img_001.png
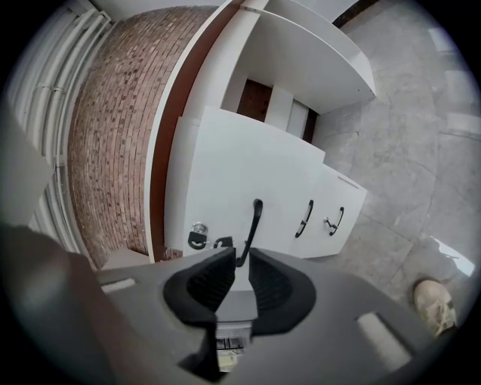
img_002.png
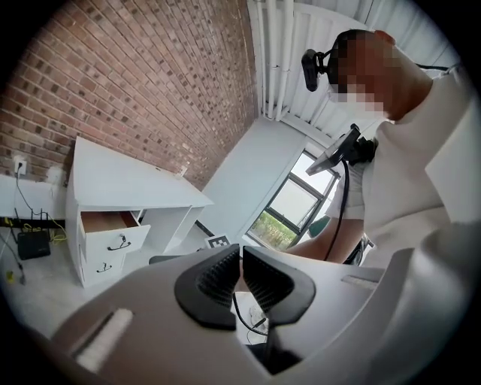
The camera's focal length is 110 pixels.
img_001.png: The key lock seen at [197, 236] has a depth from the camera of 0.140 m.
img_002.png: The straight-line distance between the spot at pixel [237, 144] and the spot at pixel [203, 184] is 1.064 m.
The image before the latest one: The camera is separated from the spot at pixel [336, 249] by 0.416 m.
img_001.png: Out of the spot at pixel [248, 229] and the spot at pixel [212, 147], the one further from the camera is the spot at pixel [248, 229].
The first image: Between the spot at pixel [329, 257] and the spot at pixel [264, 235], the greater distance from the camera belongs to the spot at pixel [329, 257].
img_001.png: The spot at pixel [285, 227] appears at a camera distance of 0.171 m.
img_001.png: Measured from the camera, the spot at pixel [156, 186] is 0.187 m away.
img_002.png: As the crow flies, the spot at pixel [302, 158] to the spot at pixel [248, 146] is 1.307 m.
